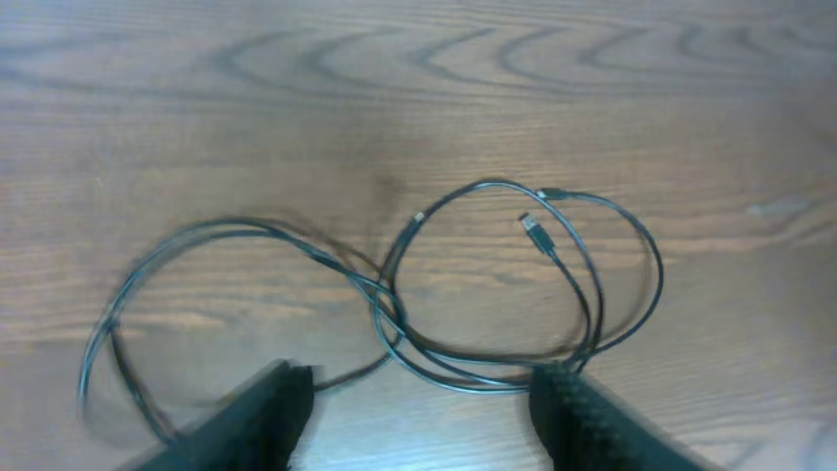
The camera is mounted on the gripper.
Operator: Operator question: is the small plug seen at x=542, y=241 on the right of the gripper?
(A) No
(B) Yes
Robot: (B)
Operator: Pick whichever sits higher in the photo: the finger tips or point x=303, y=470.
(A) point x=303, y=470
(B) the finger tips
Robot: (B)
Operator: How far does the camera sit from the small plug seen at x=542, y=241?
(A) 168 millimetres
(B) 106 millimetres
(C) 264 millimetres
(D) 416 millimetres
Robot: (D)
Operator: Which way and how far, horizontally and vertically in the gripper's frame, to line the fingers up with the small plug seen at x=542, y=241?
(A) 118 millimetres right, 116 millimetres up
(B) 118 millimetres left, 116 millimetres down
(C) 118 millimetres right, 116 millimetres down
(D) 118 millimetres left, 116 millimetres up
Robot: (C)
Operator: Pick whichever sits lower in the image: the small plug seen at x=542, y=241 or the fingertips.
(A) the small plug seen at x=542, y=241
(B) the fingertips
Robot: (B)
